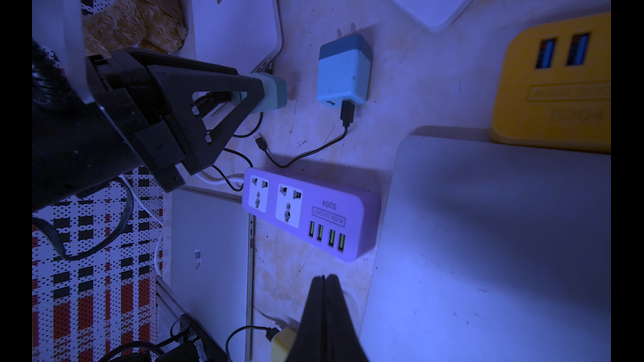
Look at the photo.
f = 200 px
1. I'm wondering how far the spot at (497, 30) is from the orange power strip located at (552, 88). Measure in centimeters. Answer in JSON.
{"answer_cm": 5.9}
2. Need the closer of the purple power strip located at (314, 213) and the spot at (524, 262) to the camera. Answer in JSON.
{"answer": "spot at (524, 262)"}
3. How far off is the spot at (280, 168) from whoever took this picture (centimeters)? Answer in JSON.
{"answer_cm": 24.9}
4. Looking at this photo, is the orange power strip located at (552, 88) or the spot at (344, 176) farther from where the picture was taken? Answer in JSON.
{"answer": "spot at (344, 176)"}
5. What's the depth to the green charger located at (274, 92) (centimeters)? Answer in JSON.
{"answer_cm": 20.0}
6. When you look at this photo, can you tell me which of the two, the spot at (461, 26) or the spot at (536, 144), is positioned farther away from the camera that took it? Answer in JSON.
{"answer": "spot at (461, 26)"}
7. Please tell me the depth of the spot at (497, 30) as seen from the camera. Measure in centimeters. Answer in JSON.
{"answer_cm": 12.5}
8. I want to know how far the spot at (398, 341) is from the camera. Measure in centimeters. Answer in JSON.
{"answer_cm": 14.8}
